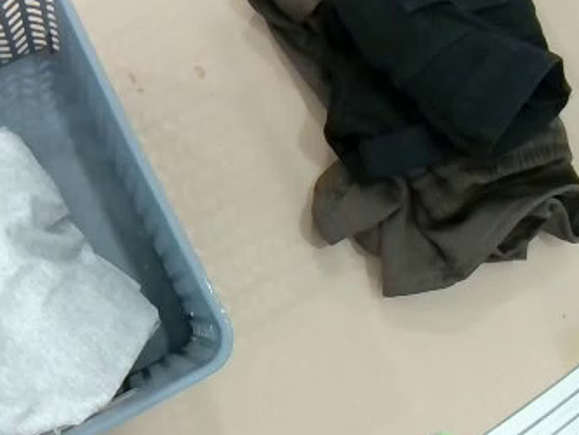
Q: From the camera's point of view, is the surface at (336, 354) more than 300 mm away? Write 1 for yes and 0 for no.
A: 1
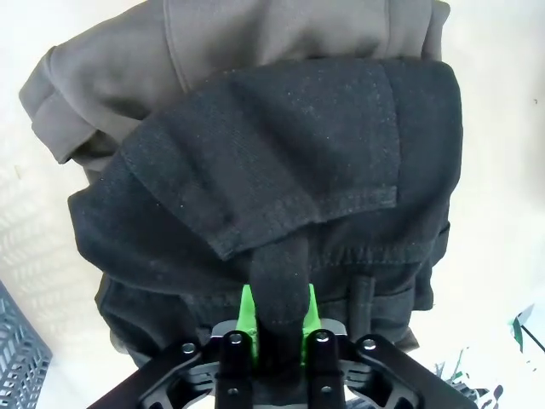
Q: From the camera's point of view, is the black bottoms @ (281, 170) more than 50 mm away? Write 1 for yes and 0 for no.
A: 1
